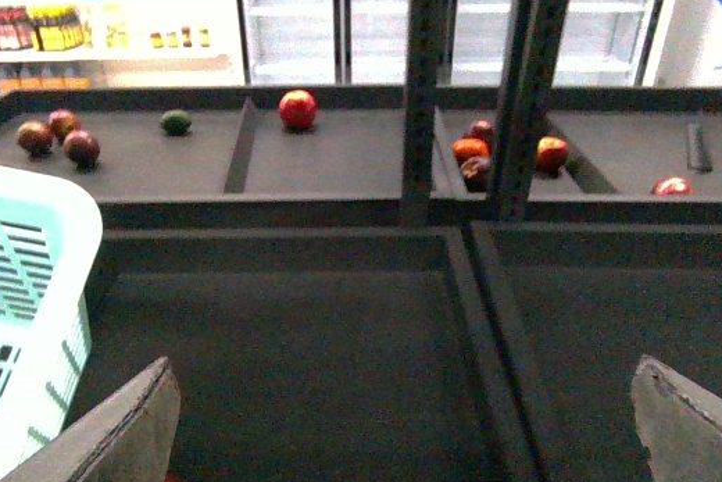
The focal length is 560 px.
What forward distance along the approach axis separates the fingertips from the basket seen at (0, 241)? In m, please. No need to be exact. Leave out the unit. 0.24
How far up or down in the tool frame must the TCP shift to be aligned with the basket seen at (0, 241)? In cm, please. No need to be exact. down: 11
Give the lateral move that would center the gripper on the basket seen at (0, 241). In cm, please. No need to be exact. left: 24
